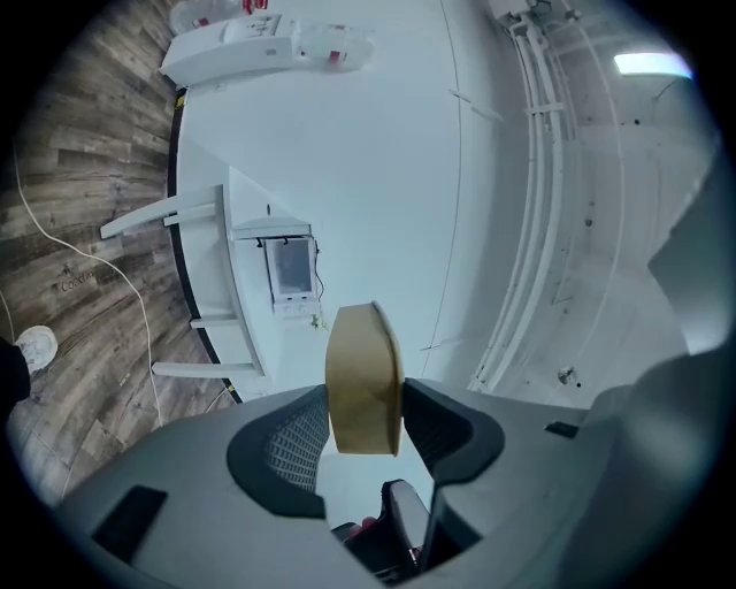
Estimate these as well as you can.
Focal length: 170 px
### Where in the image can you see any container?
(365, 381)

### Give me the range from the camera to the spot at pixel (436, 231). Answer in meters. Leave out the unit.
1.44

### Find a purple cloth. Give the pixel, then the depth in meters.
Not found

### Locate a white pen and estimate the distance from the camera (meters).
Not in frame

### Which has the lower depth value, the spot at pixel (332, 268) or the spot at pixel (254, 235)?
spot at pixel (254, 235)

